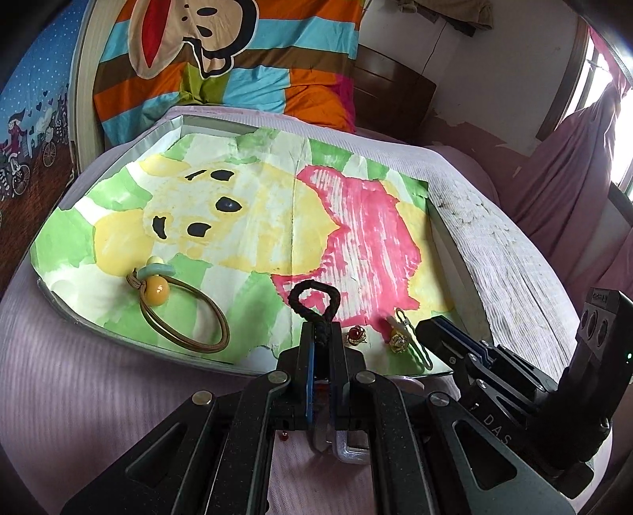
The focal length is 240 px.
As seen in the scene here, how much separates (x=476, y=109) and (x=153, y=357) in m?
1.677

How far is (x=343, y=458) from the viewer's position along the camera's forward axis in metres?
0.088

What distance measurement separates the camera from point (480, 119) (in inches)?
38.05

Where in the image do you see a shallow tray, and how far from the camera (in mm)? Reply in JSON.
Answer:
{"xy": [126, 158], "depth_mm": 145}

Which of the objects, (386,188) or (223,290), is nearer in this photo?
(223,290)

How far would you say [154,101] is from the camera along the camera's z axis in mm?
636

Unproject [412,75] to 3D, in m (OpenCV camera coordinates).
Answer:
(0.610, -1.234, 1.115)

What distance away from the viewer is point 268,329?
0.470 ft

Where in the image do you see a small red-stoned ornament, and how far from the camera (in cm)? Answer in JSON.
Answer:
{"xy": [356, 336], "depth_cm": 15.5}

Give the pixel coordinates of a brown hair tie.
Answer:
(186, 317)

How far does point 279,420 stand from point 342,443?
5.0 centimetres

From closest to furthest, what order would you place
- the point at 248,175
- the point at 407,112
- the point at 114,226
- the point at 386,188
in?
the point at 114,226, the point at 248,175, the point at 386,188, the point at 407,112

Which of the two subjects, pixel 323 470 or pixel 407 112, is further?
pixel 407 112

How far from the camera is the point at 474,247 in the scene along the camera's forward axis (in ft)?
0.967

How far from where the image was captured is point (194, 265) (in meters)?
0.149

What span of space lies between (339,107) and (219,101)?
1.799 feet

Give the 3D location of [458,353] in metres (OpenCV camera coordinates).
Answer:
(0.088, 0.054, 0.127)

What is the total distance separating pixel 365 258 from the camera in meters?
0.221

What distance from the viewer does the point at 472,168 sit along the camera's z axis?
92.3 centimetres

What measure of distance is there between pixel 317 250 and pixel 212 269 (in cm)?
8.8
